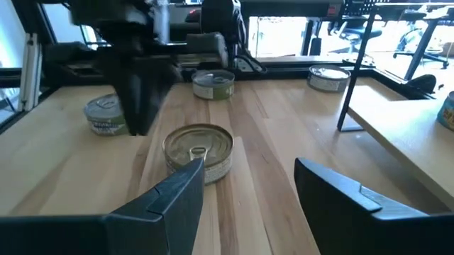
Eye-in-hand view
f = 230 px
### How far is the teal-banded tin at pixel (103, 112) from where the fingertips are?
31.1 centimeters.

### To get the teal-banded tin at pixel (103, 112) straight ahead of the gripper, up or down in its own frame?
Down.

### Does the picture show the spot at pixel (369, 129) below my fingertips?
No.

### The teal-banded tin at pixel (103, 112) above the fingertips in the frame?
Yes.

